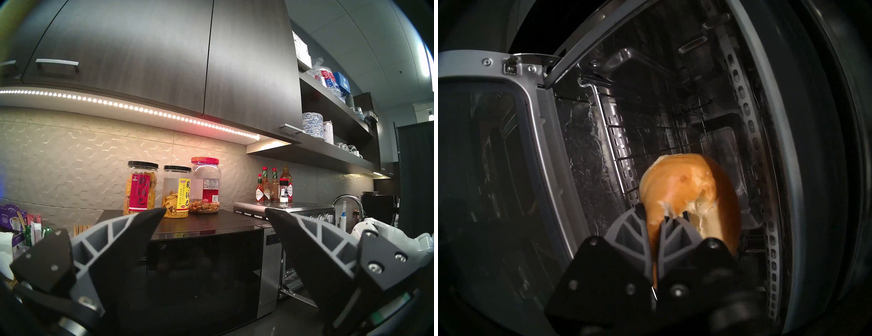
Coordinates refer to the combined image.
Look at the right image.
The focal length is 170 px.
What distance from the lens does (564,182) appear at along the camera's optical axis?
0.13 m

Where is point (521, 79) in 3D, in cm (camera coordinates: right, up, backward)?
(-10.9, 7.0, -11.6)

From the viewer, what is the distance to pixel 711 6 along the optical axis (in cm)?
8.8

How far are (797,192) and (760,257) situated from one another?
341mm

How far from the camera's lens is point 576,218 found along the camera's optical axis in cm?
13.5

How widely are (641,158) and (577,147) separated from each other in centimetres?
9.2

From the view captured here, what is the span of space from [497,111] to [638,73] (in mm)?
132

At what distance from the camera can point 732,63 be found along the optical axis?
12.0 centimetres

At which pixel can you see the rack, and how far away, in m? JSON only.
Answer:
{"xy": [684, 130], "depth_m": 0.365}

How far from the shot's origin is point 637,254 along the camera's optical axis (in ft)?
0.24

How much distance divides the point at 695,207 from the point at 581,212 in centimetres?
9.6

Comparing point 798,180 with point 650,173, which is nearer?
point 798,180

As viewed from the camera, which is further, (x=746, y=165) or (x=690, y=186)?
(x=746, y=165)

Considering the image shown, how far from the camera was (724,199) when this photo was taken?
0.12 metres

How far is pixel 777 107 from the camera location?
0.204ft

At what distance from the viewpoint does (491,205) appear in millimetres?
131

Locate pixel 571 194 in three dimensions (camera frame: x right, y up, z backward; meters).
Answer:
(-0.069, -0.026, -0.135)

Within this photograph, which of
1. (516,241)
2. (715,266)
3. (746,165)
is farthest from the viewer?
(746,165)
